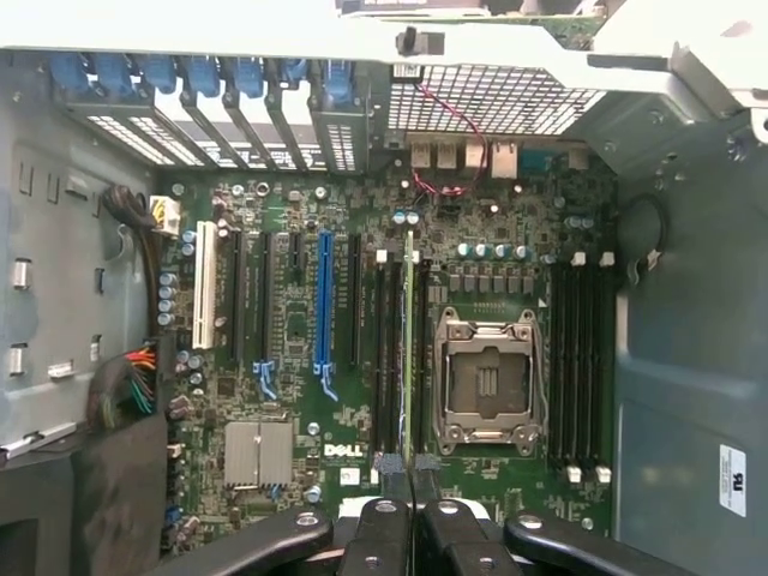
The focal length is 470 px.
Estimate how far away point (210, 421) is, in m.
0.33
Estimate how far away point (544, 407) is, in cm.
33.3
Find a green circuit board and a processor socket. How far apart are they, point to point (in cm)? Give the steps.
Green circuit board: pixel (492, 287), depth ≈ 33.7 cm
Processor socket: pixel (484, 393), depth ≈ 33.3 cm
Offset in the image plane ≈ 7.5 cm
Depth offset = 33.7 - 33.3 = 0.4 cm
Straight-line distance = √(offset in the image plane² + depth offset²) = √(7.5² + 0.4²) = 7.5 cm
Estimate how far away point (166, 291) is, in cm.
32.4
